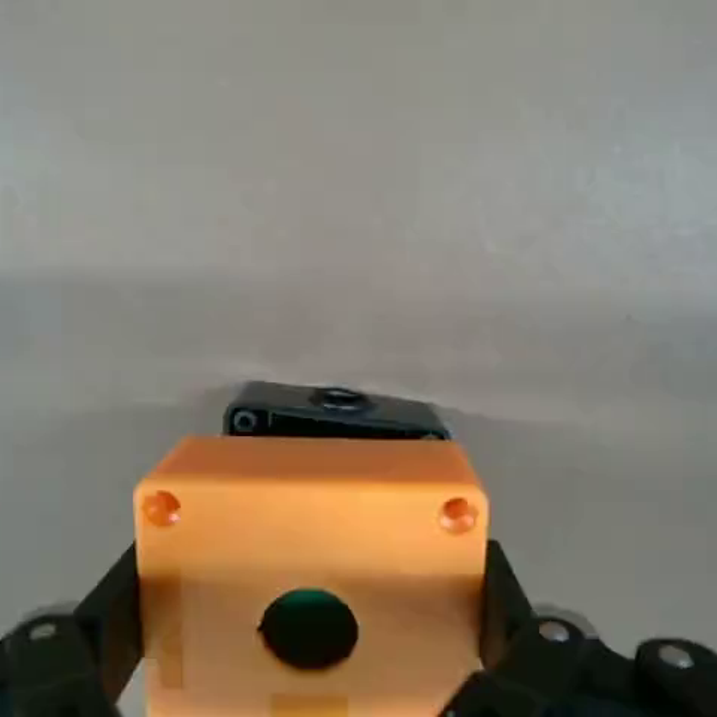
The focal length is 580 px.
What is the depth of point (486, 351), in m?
0.207
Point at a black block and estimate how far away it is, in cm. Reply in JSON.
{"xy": [335, 411], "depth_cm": 18.4}
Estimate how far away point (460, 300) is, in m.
0.204
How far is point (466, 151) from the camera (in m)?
0.195
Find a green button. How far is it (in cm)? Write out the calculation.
Pixel: (306, 629)
Edge pixels: (272, 654), (347, 604)
Size in pixels = sqrt((347 - 272)**2 + (654 - 604)**2) = 90 px
Physical size ~ 2.1 cm
Distance = focal length * physical size / size in pixels = 580 * 2.1 / 90 = 13.5 cm
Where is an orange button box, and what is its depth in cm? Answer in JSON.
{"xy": [311, 545], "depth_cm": 12.5}
